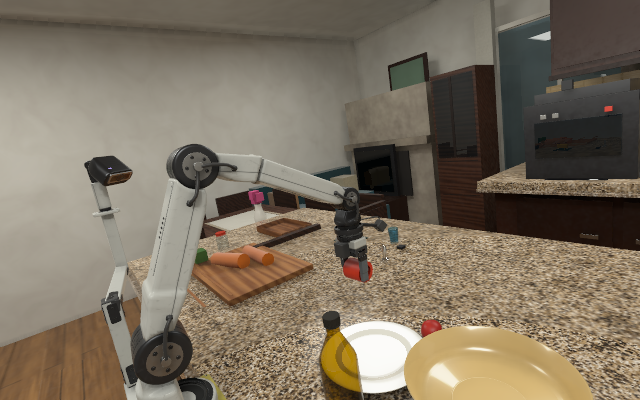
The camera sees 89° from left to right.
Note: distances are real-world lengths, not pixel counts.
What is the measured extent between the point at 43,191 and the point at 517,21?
5.184 meters

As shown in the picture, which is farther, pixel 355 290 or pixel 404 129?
pixel 404 129

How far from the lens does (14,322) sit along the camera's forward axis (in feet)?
10.380

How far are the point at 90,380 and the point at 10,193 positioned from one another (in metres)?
2.008

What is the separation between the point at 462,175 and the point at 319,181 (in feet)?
11.416

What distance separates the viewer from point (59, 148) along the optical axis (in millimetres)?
3298

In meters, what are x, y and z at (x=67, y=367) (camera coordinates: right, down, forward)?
(-2.026, 1.344, 2.603)

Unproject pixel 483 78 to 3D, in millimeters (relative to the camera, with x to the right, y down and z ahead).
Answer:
(1748, -1299, 3469)

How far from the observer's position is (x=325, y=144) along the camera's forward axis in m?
5.355

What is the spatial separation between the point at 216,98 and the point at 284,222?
8.880ft

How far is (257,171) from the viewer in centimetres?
60.0

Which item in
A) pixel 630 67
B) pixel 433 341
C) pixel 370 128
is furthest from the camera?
pixel 370 128

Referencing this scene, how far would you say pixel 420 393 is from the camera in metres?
0.628

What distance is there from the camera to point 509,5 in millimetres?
3689

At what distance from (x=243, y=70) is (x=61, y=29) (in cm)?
194.6

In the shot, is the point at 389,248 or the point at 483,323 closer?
the point at 483,323

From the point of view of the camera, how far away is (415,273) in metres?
1.193

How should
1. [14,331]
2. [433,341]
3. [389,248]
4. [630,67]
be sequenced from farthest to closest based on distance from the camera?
[14,331], [630,67], [389,248], [433,341]

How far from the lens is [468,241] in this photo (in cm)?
141.1

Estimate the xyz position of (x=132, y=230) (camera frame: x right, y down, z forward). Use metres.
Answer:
(-2.157, 0.351, 3.732)

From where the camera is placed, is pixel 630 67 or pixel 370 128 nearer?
pixel 630 67

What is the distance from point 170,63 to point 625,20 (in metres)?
4.225

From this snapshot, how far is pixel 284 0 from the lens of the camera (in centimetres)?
358.0
